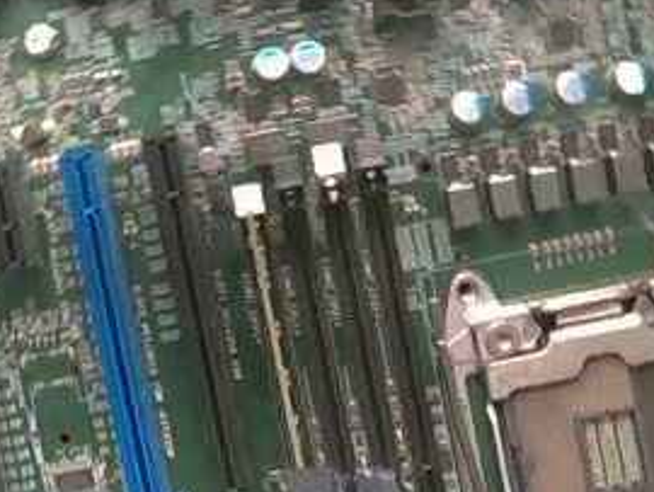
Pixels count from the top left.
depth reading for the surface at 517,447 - 244mm
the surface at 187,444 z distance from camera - 243mm
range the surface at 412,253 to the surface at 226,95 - 61mm
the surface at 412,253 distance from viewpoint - 242mm
